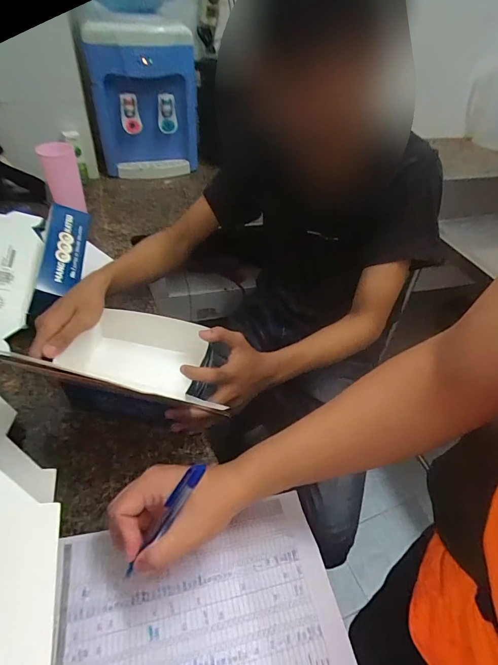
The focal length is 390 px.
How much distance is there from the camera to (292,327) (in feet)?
2.869

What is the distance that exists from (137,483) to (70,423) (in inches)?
7.92

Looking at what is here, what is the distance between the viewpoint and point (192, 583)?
1.287 ft

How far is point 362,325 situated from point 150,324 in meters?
0.358

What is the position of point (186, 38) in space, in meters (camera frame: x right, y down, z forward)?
(-0.163, -0.773, 1.018)

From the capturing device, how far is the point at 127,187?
110.4 cm

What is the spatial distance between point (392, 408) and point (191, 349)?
31.2 cm

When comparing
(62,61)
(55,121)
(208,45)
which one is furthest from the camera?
(208,45)

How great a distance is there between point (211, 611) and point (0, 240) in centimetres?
66.9

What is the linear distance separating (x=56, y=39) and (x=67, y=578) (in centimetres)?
99.1

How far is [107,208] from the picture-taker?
0.984m

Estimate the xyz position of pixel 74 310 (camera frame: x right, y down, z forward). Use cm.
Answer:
(-23.8, -2.9, 52.8)

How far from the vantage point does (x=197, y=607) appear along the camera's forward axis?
1.236 ft

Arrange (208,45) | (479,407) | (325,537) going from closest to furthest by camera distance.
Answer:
1. (479,407)
2. (325,537)
3. (208,45)

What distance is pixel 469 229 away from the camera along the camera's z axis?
1119 millimetres

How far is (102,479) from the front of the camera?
1.561 ft

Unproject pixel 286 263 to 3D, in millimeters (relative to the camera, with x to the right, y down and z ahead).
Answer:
(123, -223, 1257)

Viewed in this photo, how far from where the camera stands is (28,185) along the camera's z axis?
984mm

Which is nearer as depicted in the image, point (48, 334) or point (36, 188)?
point (48, 334)

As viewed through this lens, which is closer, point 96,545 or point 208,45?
point 96,545

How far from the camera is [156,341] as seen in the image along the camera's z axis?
59.2cm

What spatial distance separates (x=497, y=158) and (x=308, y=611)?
1803 millimetres

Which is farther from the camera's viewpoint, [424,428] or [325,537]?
[325,537]
